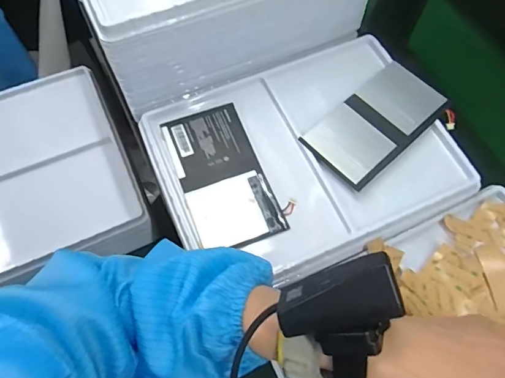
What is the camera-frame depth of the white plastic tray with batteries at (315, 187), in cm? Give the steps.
Edge pixels: (172, 221), (442, 124)
Physical size parallel to the image plane ~ 33.3 cm
Size in the image = sqrt((442 - 172)**2 + (221 - 124)**2) = 287 px
Focal length ~ 410 px
Distance from the camera = focal length * physical size / size in the image = 410 * 33.3 / 287 = 47.6 cm
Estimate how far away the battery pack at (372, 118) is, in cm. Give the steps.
Edge pixels: (327, 165), (420, 79)
Physical size parallel to the image plane ~ 15.0 cm
Size in the image = sqrt((420 - 327)**2 + (165 - 79)**2) = 127 px
Distance from the camera = focal length * physical size / size in the image = 410 * 15.0 / 127 = 48.4 cm
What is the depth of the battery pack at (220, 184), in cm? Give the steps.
Edge pixels: (208, 109), (255, 242)
Physical size parallel to the image plane ~ 15.9 cm
Size in the image = sqrt((255 - 208)**2 + (242 - 109)**2) = 141 px
Distance from the camera = focal length * physical size / size in the image = 410 * 15.9 / 141 = 46.2 cm
